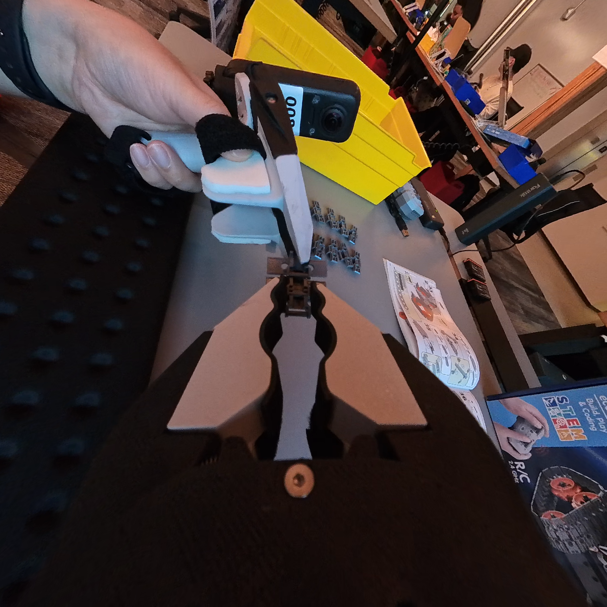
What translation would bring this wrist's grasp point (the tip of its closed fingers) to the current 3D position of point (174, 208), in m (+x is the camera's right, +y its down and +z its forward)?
(-0.107, -0.067, 0.061)

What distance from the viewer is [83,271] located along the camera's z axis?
15.6cm

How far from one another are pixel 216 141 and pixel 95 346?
135 mm

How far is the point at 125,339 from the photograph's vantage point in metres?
0.154

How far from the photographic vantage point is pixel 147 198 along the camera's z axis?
0.203m

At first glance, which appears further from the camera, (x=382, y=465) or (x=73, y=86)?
(x=73, y=86)

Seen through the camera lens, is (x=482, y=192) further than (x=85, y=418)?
Yes

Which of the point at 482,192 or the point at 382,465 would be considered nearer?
the point at 382,465

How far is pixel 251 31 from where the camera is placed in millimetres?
387

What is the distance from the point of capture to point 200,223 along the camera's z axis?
0.243m

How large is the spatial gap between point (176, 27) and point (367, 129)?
32.0cm

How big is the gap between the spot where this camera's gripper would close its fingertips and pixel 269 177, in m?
0.067

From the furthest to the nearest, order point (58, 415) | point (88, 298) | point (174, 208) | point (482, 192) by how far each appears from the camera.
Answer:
1. point (482, 192)
2. point (174, 208)
3. point (88, 298)
4. point (58, 415)

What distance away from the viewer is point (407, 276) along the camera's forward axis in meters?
0.406

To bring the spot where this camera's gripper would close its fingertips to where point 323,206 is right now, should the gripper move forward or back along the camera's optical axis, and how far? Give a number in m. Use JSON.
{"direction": "forward", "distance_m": 0.217}

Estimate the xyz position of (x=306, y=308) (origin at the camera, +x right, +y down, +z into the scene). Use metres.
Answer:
(0.002, 0.003, 0.148)

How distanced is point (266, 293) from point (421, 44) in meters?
4.135

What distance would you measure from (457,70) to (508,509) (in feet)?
11.145

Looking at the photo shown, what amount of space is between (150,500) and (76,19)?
244 millimetres

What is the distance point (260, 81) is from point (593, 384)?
1.420 ft

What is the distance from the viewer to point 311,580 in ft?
0.128

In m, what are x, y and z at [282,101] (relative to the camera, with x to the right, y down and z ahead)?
(-0.013, -0.122, 0.153)

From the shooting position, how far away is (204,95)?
0.503 feet

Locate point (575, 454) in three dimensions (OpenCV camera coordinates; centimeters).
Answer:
(29.9, 16.6, 28.0)

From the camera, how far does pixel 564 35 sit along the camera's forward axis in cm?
422.8

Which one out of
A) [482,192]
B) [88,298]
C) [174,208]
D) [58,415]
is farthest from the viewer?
[482,192]

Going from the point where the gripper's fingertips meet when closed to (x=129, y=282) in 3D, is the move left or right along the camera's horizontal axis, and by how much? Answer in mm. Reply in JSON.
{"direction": "left", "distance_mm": 114}
